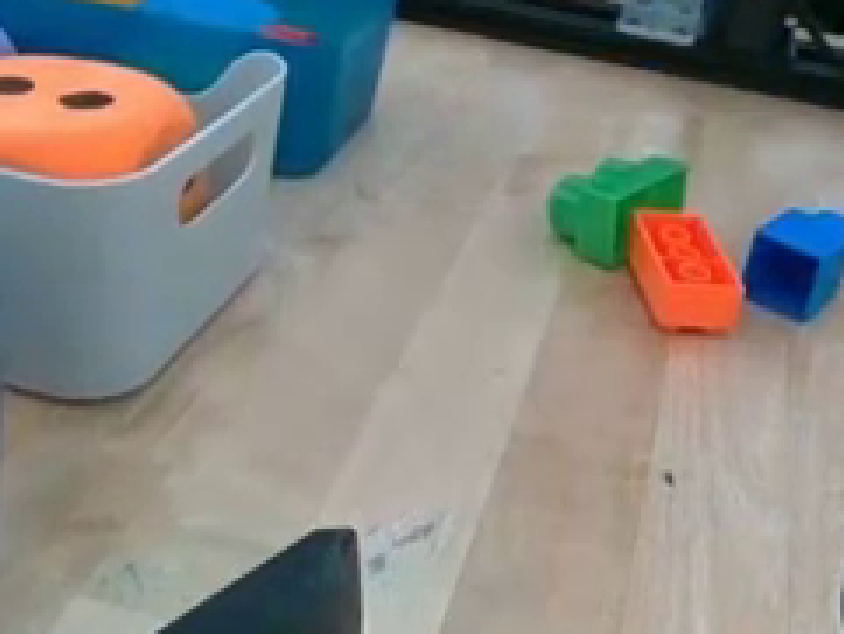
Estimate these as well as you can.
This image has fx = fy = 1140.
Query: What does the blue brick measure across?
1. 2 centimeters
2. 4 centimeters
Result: 2.
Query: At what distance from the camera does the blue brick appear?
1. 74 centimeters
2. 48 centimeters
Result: 2.
